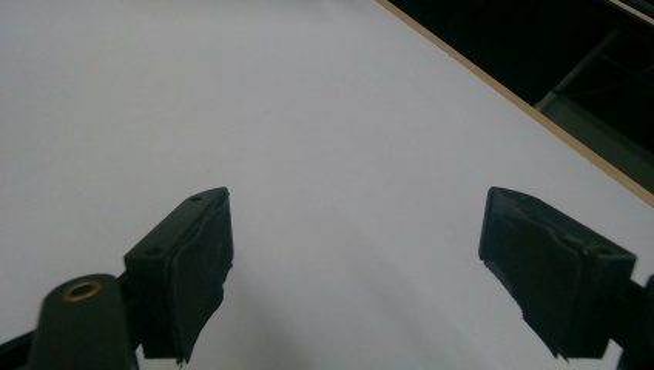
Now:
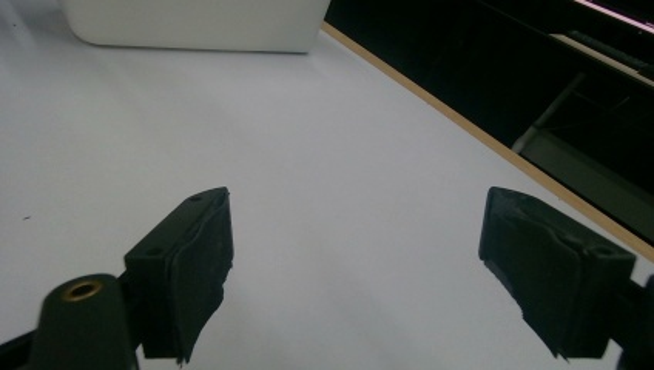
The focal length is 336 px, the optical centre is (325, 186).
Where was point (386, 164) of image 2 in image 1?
[409, 119]
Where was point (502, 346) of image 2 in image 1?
hidden
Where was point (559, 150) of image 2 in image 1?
[578, 117]
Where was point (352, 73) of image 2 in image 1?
[370, 20]
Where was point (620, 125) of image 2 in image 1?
[648, 91]
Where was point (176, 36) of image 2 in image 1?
out of view
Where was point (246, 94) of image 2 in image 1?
[254, 38]
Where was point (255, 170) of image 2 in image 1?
[266, 120]
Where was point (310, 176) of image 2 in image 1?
[327, 129]
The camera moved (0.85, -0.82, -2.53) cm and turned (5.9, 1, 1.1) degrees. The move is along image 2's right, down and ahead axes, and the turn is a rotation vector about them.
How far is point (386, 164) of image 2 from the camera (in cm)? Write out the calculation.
Same point in image 1: (409, 119)
Lens distortion: small
With the camera's turn undone = (409, 119) rotated by (-5.9, -1, -1.1) degrees = (401, 153)
Shift in x = 401 - 386 = 15 px
Pixels from centre = 401 - 325 = 76 px
Depth = (focal length * move right - pixels from centre * move ahead) / shift = (336 * 0.85 - 76 * (-2.53)) / 15 = (285.6 - (-192.28)) / 15 = 477.88 / 15 = 31.9 cm
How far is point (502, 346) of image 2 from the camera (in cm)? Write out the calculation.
Same point in image 1: hidden, so can't triangulate
Estimated depth: about 20.7 cm
